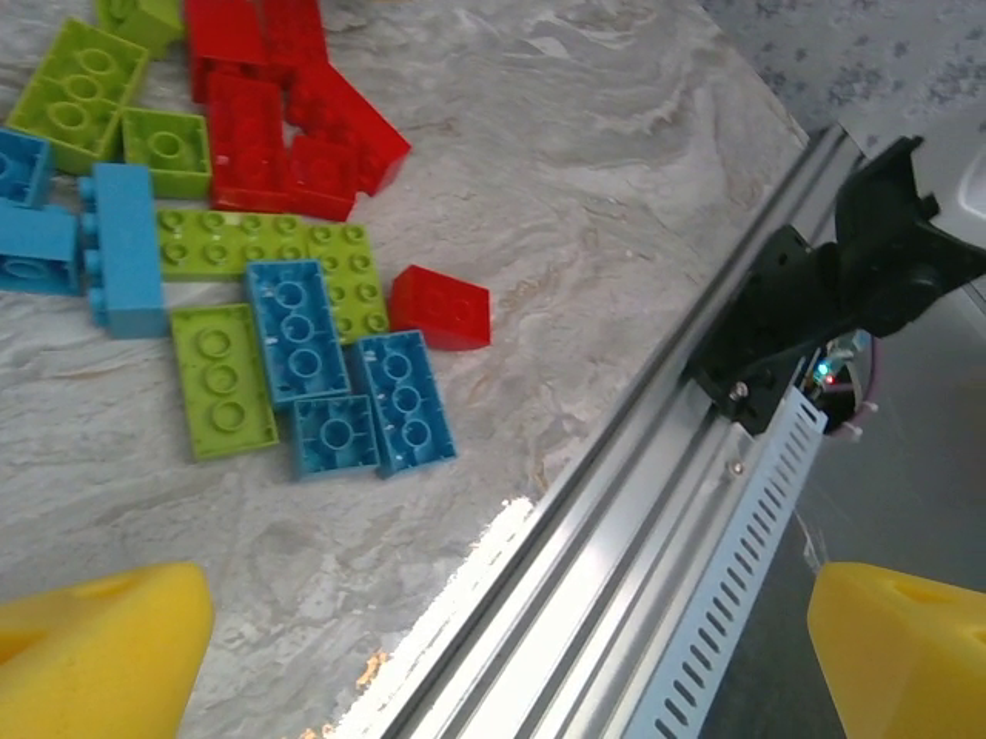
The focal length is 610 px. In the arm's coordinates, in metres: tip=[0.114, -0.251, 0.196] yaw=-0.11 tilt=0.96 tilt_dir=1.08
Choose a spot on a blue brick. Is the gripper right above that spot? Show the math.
Blue brick: at (120, 257)
Spot straight below the gripper: (299, 622)
Offset right in the image ≈ -0.089 m
Offset up in the image ≈ 0.126 m
Image right, in the arm's axes = (cos(yaw), sin(yaw)) = (cos(-0.11), sin(-0.11)) = (0.994, -0.110)
Image up, in the arm's axes = (-sin(yaw), cos(yaw)) = (0.110, 0.994)
Move = offset right · image right + offset up · image up = -0.089 · (0.994, -0.110) + 0.126 · (0.110, 0.994) = (-0.075, 0.135) m
New position = tip + move = (0.114, -0.251) + (-0.075, 0.135) = (0.039, -0.116) m
Length of the move = √((-0.075)² + 0.135²) = 0.154 m
Lined up (within 0.02 m)? 0.154 ≥ 0.02, so no
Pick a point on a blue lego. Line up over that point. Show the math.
Blue lego: at (296, 327)
Spot straight below the gripper: (299, 622)
Offset right in the image ≈ -0.021 m
Offset up in the image ≈ 0.119 m
Image right, in the arm's axes = (cos(yaw), sin(yaw)) = (cos(-0.11), sin(-0.11)) = (0.994, -0.110)
Image up, in the arm's axes = (-sin(yaw), cos(yaw)) = (0.110, 0.994)
Move = offset right · image right + offset up · image up = -0.021 · (0.994, -0.110) + 0.119 · (0.110, 0.994) = (-0.008, 0.121) m
New position = tip + move = (0.114, -0.251) + (-0.008, 0.121) = (0.106, -0.130) m
Length of the move = √((-0.008)² + 0.121²) = 0.121 m
Already lined up (within 0.02 m)? 0.121 ≥ 0.02, so no
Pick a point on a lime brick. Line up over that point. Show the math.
Lime brick: at (224, 385)
Spot straight below the gripper: (299, 622)
Offset right in the image ≈ -0.045 m
Offset up in the image ≈ 0.091 m
Image right, in the arm's axes = (cos(yaw), sin(yaw)) = (cos(-0.11), sin(-0.11)) = (0.994, -0.110)
Image up, in the arm's axes = (-sin(yaw), cos(yaw)) = (0.110, 0.994)
Move = offset right · image right + offset up · image up = -0.045 · (0.994, -0.110) + 0.091 · (0.110, 0.994) = (-0.035, 0.095) m
New position = tip + move = (0.114, -0.251) + (-0.035, 0.095) = (0.079, -0.156) m
Length of the move = √((-0.035)² + 0.095²) = 0.101 m
Already lined up (within 0.02 m)? 0.101 ≥ 0.02, so no
